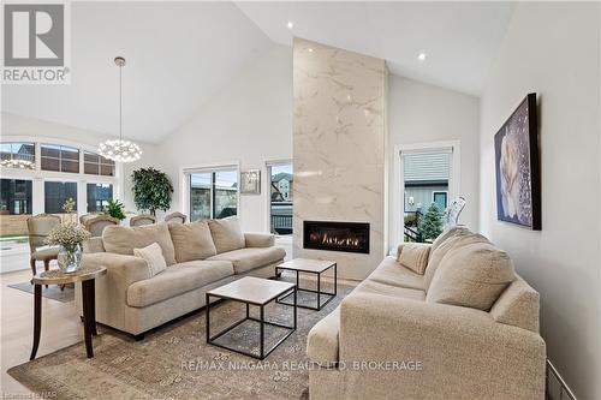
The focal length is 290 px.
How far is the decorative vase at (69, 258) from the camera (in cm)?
226.4
